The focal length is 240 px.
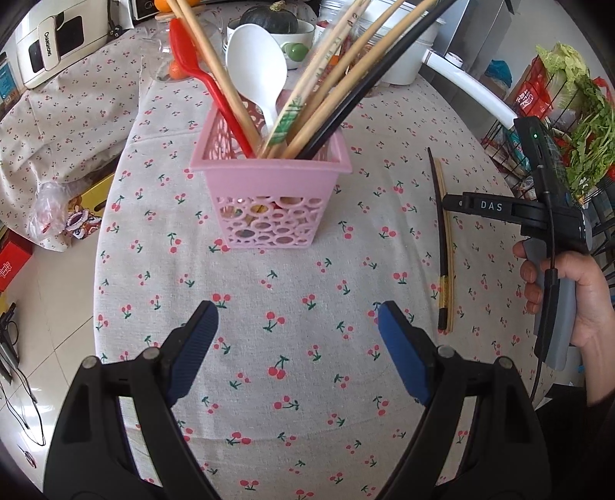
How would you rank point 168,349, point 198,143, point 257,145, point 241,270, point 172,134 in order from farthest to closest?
point 172,134 > point 241,270 > point 257,145 > point 198,143 > point 168,349

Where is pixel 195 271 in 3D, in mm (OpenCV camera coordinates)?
(-80, 23, 174)

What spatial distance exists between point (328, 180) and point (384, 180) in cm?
15.2

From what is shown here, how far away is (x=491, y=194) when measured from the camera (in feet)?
0.48

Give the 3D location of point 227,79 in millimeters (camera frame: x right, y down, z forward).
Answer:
(-41, -96, 111)

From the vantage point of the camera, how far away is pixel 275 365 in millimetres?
152

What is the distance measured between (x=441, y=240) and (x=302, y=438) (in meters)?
0.22

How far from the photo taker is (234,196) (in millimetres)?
125

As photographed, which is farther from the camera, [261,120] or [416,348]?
[261,120]

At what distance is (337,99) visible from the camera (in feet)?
0.34

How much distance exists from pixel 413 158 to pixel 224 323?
0.934 ft

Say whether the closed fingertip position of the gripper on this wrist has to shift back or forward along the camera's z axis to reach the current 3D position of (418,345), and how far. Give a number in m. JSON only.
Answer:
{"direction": "back", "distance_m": 0.056}

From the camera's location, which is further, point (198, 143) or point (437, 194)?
point (437, 194)

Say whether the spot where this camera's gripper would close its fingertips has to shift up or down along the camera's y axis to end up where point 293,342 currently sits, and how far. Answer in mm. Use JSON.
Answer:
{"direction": "down", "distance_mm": 38}

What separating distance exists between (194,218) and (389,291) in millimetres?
179

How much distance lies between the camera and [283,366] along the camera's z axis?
152mm

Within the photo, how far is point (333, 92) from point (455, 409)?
0.14m

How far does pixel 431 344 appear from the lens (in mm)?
73

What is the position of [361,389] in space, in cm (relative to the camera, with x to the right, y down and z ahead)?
(4.9, 11.2, 14.9)

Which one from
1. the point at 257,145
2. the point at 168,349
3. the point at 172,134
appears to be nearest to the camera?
the point at 168,349

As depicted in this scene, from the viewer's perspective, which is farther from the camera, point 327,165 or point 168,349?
point 327,165

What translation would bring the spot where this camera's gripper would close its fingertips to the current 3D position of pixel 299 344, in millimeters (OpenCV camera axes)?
(2, 40, 30)

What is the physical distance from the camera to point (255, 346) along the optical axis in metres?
0.16

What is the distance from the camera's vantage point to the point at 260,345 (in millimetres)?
157

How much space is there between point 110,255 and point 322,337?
7.77 inches

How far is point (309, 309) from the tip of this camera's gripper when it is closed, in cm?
4.7

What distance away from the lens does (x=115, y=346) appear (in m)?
0.14
